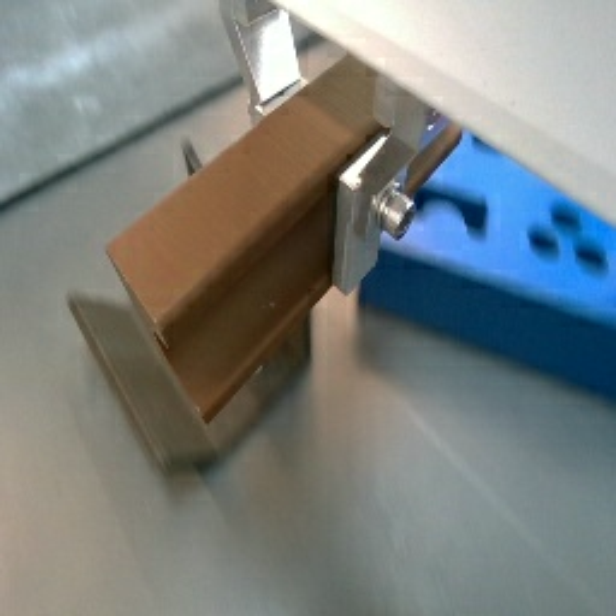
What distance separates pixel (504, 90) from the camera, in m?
0.062 meters
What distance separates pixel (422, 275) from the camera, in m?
0.240 meters
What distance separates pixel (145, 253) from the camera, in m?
0.097 meters
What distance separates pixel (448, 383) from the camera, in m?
0.244 meters
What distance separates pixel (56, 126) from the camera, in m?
0.363 meters
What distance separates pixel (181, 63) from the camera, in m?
0.421 meters
